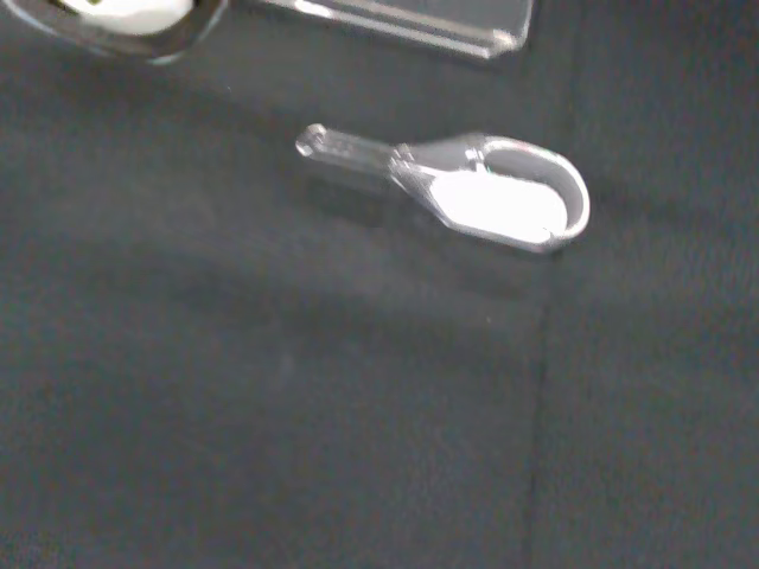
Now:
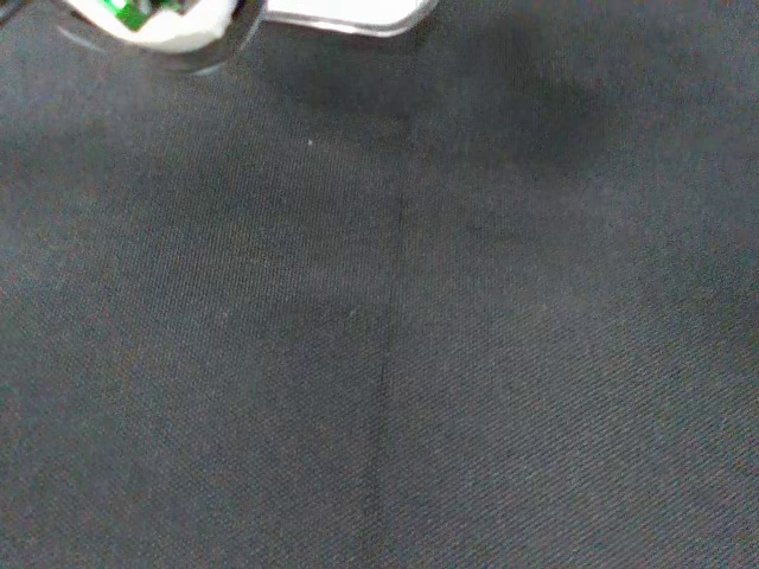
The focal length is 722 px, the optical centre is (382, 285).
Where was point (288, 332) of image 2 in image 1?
[480, 446]
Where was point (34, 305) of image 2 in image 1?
[330, 412]
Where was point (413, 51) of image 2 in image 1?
[556, 257]
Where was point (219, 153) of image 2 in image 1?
[435, 319]
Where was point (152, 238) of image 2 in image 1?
[397, 374]
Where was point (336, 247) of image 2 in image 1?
[508, 391]
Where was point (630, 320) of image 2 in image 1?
[686, 459]
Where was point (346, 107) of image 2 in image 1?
[513, 294]
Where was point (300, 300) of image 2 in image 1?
[487, 425]
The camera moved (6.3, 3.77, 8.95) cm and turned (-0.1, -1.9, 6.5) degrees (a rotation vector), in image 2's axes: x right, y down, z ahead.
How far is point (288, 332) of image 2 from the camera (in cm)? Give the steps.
Match in image 1: (480, 446)
Lens distortion: small
Corrected for the turn = (480, 446) rotated by (0.1, 1.9, -6.5) degrees = (522, 432)
Disparity in x = 522 - 288 = 234 px
Pixels from centre = 522 - 382 = 140 px
Depth = (focal length * move right - pixels from centre * move ahead) / disparity = (722 * 6.3 - 140 * 8.95) / 234 = (4548.6 - 1253) / 234 = 3295.6 / 234 = 14.1 cm
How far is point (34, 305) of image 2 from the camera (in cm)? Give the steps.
Match in image 1: (330, 412)
Lens distortion: small
Corrected for the turn = (330, 412) rotated by (0.1, 1.9, -6.5) degrees = (369, 414)
Disparity in x = 369 - 34 = 335 px
Pixels from centre = 369 - 382 = -13 px
Depth = (focal length * move right - pixels from centre * move ahead) / disparity = (722 * 6.3 - (-13) * 8.95) / 335 = (4548.6 - (-116.35)) / 335 = 4664.95 / 335 = 13.9 cm
